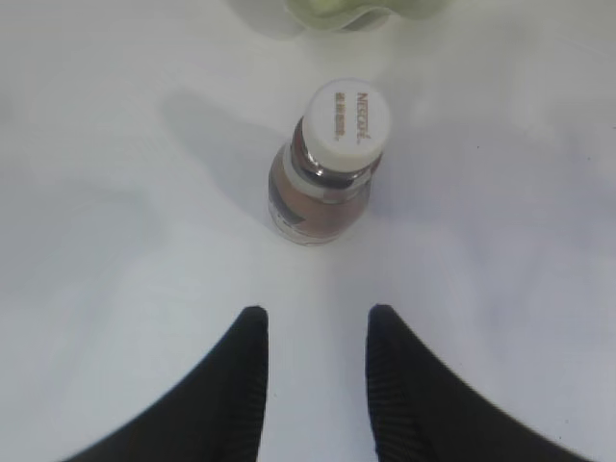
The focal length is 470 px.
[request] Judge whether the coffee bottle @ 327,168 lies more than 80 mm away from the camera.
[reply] yes
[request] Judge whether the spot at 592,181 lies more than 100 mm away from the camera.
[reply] yes
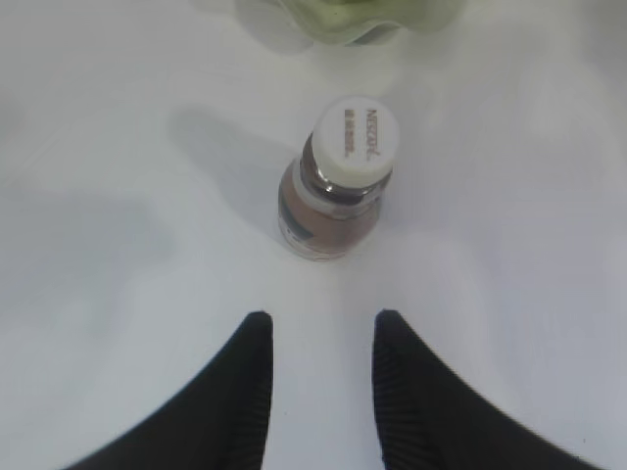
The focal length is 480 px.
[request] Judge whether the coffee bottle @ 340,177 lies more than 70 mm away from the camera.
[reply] yes
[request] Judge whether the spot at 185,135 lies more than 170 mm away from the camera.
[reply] yes
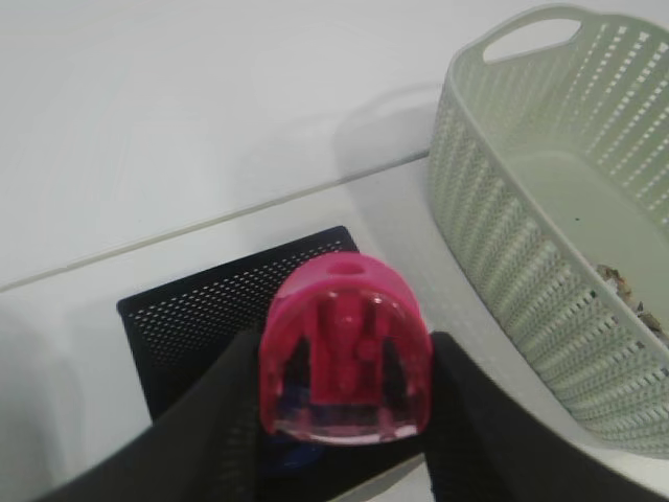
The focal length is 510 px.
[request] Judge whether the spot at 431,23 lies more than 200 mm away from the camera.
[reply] yes
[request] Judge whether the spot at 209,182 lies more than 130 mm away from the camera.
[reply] yes
